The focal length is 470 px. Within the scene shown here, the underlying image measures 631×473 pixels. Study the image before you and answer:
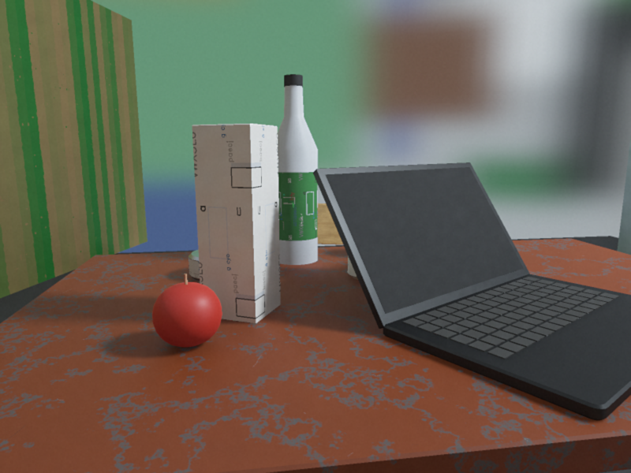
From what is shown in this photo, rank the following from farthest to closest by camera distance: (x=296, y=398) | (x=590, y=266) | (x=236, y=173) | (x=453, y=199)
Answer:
(x=590, y=266) → (x=453, y=199) → (x=236, y=173) → (x=296, y=398)

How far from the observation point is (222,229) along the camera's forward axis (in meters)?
0.503

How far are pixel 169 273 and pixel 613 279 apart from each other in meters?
0.653

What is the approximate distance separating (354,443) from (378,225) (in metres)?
0.279

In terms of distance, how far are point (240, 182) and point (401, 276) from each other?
0.202m

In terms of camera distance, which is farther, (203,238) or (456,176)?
(456,176)

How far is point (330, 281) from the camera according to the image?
669mm

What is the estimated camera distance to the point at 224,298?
51.8 cm

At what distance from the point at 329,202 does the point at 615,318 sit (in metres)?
0.323

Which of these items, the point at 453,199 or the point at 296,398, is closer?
the point at 296,398

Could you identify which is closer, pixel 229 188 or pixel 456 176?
pixel 229 188

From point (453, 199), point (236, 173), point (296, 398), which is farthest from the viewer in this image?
point (453, 199)

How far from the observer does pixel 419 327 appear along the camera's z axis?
0.464m

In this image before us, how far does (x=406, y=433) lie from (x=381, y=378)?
0.248 ft

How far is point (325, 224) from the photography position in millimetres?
2185

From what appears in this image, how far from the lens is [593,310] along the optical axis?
512mm

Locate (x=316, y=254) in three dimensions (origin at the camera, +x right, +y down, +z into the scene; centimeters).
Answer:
(0.2, 3.0, 79.0)

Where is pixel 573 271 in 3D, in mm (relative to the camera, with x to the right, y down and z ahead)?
(396, 54, 719)

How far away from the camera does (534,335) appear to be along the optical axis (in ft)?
1.454

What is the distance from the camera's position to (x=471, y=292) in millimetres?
573

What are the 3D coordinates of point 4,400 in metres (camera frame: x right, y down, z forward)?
(-0.236, 0.125, 0.357)

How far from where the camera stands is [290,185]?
742 millimetres

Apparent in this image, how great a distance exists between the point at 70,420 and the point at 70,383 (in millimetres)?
60
